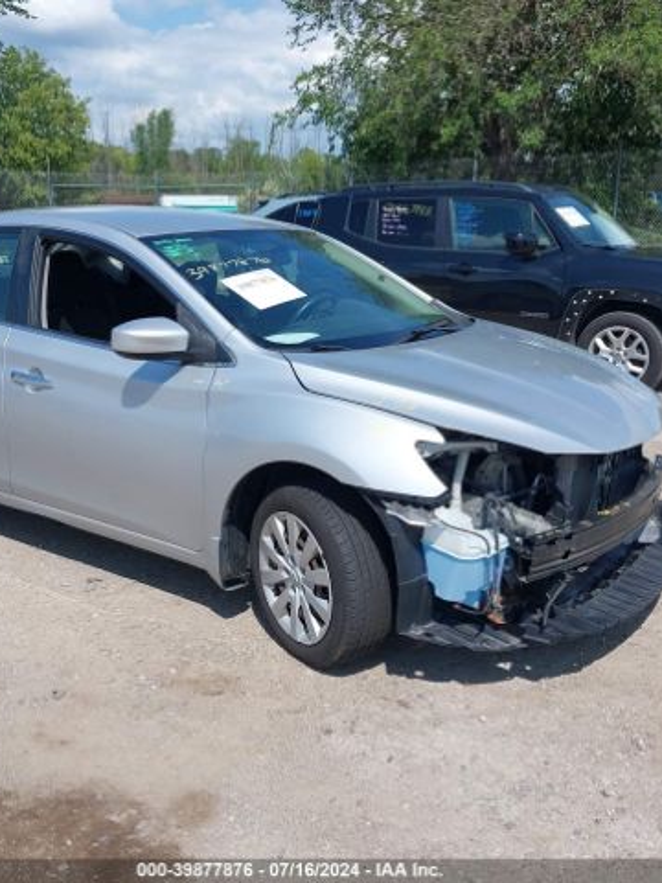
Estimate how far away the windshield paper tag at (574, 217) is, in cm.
944.1
